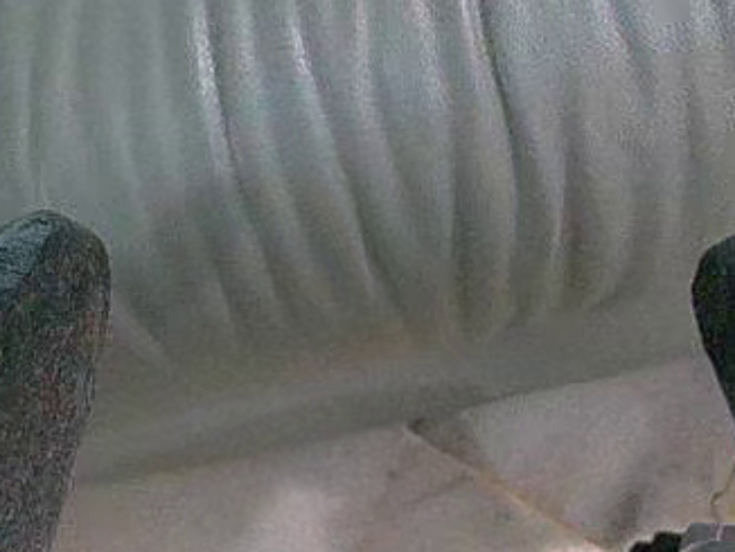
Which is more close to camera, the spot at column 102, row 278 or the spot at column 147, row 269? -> The spot at column 102, row 278.
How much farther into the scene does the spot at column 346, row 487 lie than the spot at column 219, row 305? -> 37.3 cm.
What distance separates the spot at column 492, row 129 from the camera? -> 29.2 cm.
